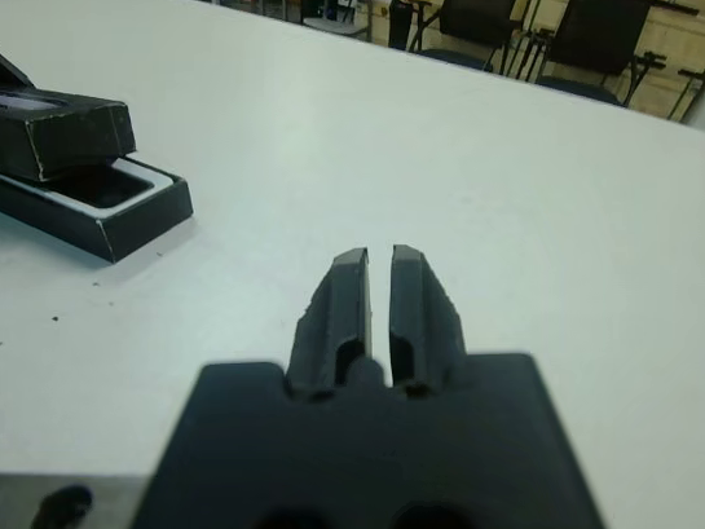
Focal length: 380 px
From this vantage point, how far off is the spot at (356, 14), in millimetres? Roughly 2915 millimetres.
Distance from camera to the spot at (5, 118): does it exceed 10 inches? No.
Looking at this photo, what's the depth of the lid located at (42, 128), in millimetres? Roughly 164 millimetres.
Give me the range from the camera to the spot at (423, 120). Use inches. Roughly 14.8 inches.
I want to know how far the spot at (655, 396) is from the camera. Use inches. Roughly 5.9 inches.
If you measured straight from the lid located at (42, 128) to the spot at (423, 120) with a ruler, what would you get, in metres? Roughly 0.302 metres.
